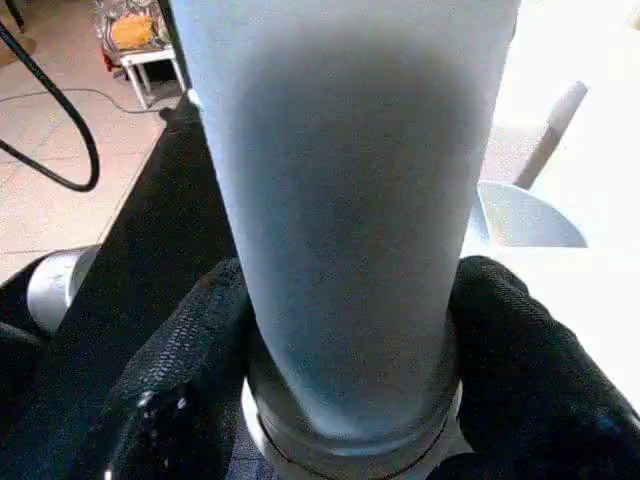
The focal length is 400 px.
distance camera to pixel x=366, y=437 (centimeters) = 9.1
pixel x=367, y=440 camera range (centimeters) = 9.2
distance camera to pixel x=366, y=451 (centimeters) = 9.2
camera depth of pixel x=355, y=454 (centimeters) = 9.2
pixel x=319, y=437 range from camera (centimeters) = 9.3
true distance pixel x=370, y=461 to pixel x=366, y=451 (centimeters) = 0.3
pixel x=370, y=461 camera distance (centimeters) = 9.3
